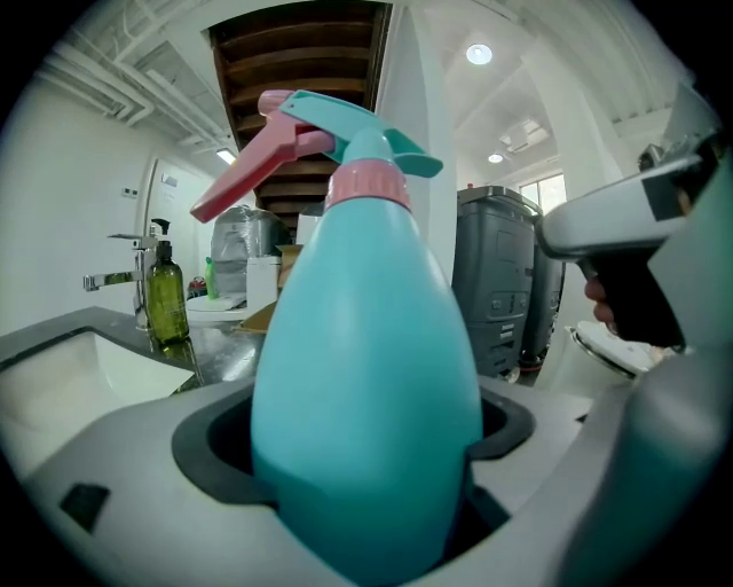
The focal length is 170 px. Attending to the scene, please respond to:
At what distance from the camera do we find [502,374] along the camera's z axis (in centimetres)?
77.6

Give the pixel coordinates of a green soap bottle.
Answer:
[167,302]

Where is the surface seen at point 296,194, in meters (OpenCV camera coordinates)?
(-0.834, -1.157, 1.792)

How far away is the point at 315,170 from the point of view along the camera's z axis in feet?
5.135

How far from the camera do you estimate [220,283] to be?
1081 mm

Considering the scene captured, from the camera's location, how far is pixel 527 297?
2.290 feet

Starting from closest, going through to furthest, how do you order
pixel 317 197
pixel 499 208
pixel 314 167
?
pixel 499 208, pixel 314 167, pixel 317 197

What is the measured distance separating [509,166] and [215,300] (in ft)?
30.148

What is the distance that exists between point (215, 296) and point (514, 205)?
5.194 ft

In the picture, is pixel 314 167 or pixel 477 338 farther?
pixel 314 167

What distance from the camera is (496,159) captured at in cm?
477.3

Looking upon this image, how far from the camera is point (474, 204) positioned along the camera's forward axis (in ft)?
1.972

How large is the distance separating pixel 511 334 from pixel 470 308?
0.319 metres

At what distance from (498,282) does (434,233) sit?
421 millimetres

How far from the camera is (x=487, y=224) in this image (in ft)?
1.952

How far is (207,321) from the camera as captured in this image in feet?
2.412

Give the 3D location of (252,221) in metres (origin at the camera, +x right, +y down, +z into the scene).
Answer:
(-0.868, -0.537, 1.119)

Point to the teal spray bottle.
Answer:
(368, 377)

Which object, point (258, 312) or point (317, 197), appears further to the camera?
point (317, 197)
